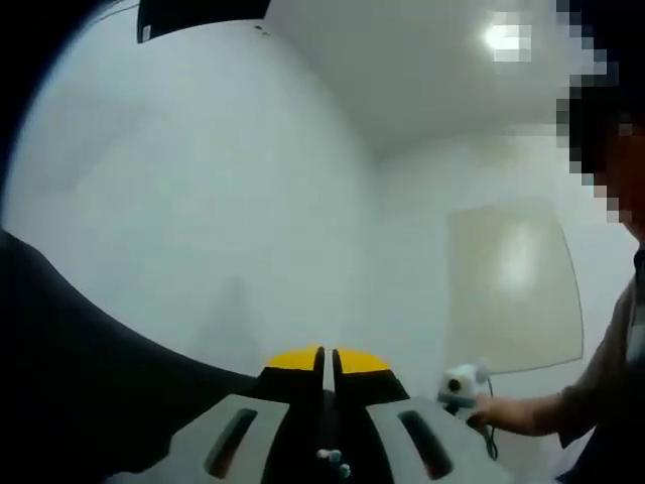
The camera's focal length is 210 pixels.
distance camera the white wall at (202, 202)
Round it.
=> 56 cm
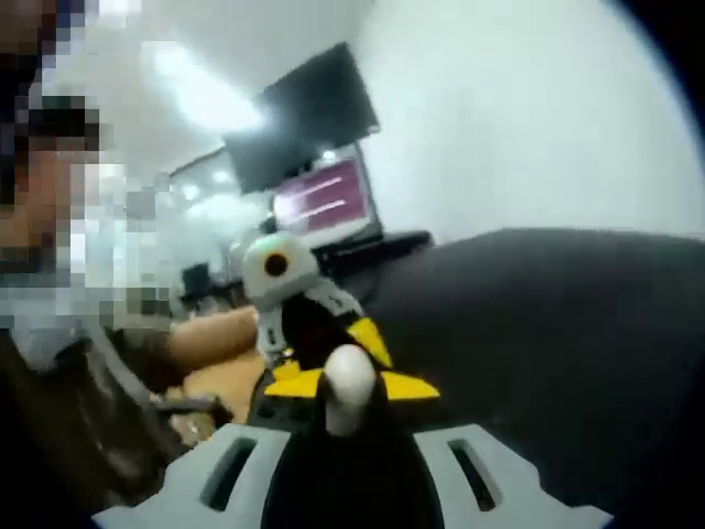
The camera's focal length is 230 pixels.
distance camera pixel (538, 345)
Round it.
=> 12 cm
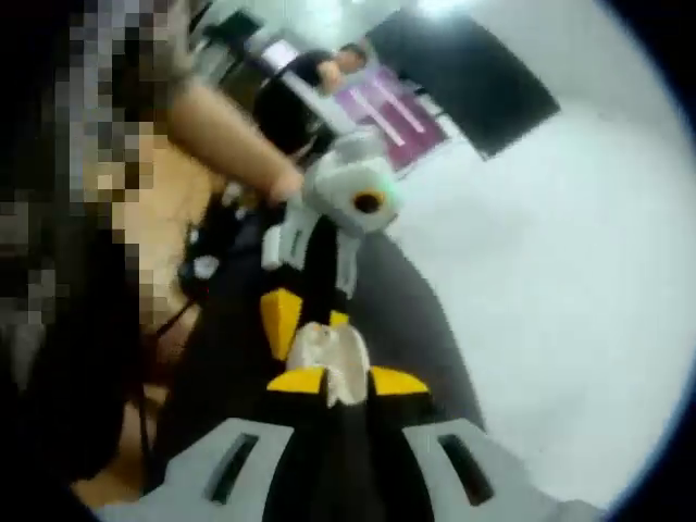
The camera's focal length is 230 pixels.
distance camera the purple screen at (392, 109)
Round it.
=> 59 cm
